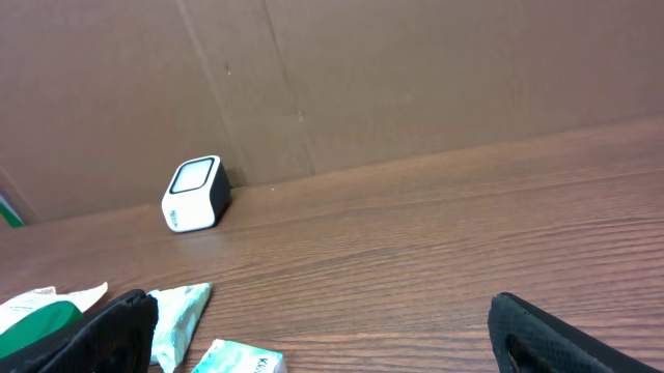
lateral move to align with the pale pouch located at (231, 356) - Left: 0.082 metres
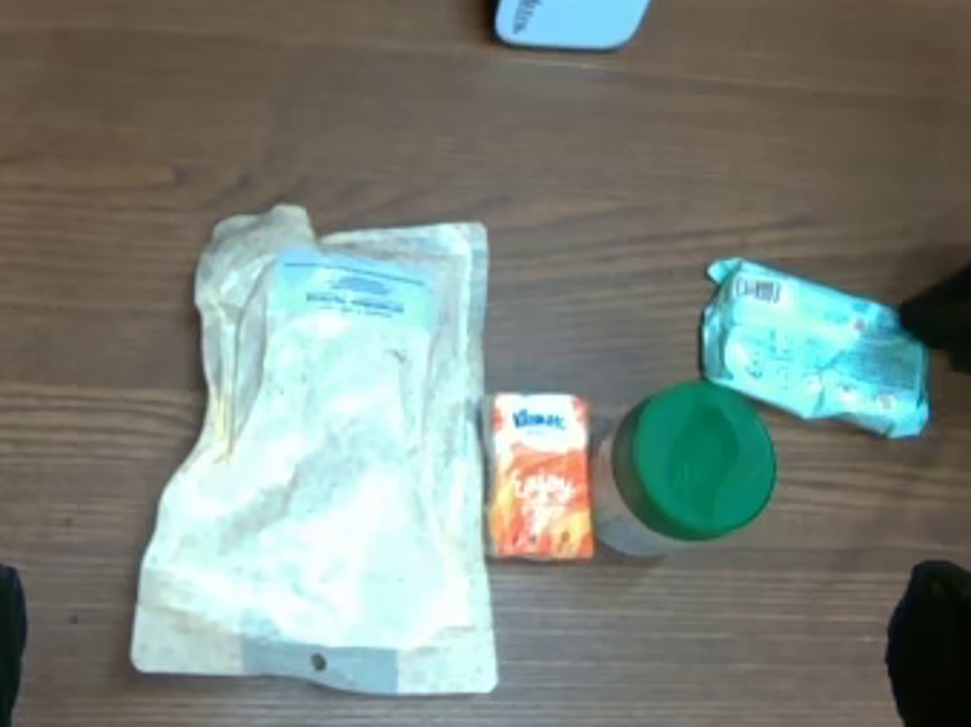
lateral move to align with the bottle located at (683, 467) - Right: 0.099 metres
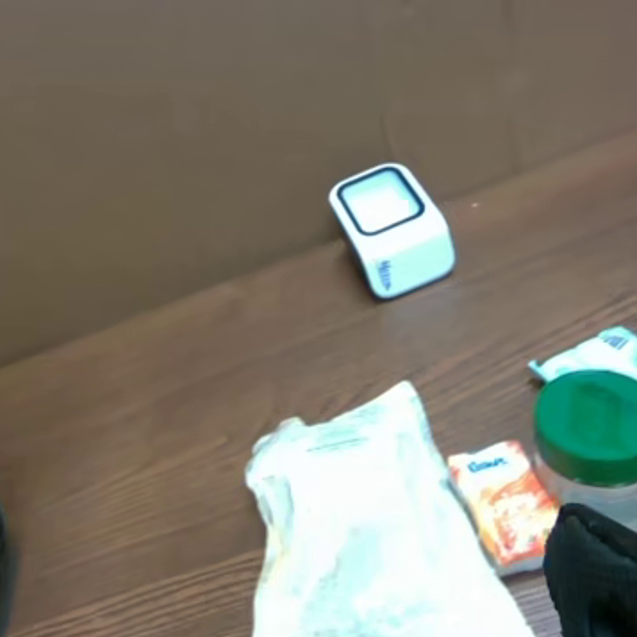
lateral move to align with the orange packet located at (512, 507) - Right: 0.150 metres
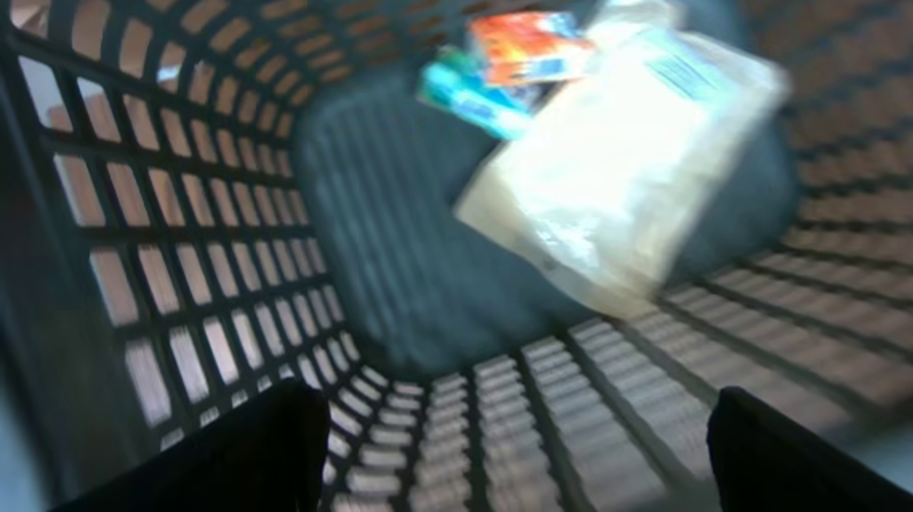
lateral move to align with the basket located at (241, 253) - Left: 0.140 metres
